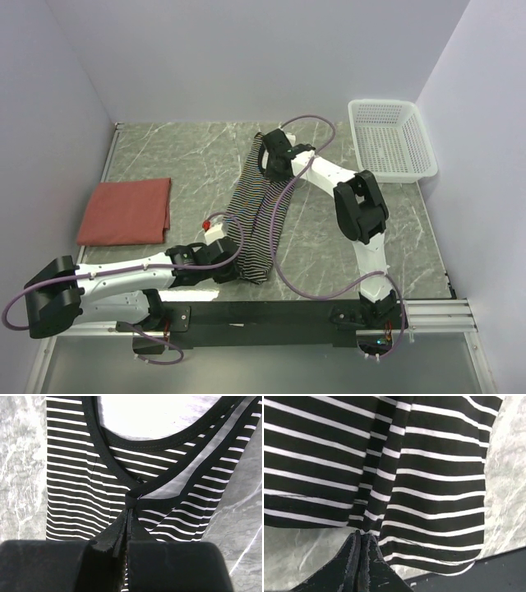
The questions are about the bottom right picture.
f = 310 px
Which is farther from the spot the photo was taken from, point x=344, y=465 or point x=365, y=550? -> Point x=344, y=465.
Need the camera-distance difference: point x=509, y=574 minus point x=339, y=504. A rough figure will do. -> 0.14 m.
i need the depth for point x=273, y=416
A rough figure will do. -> 0.14 m.
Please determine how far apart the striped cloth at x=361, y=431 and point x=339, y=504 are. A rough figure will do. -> 0.04 m.
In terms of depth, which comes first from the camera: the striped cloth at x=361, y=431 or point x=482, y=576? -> The striped cloth at x=361, y=431.
